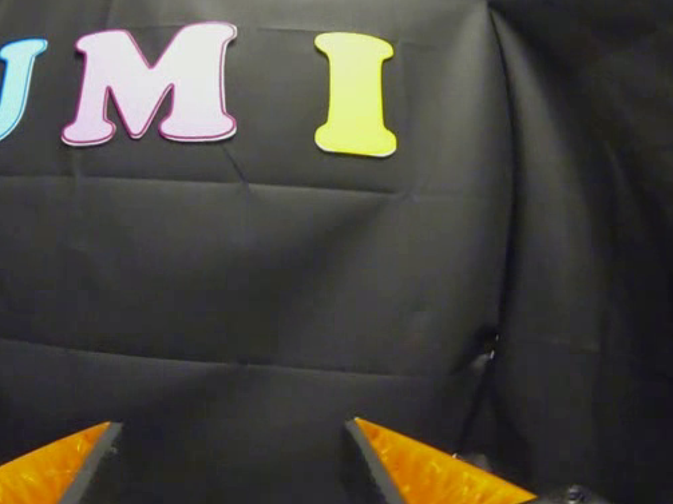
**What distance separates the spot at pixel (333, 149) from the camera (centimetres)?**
76.2

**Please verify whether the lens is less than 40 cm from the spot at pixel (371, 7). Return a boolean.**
false

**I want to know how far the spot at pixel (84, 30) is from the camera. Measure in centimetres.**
71.5

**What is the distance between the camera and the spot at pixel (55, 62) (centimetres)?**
69.9

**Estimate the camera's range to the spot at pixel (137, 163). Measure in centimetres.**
71.0

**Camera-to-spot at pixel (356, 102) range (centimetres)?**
77.2

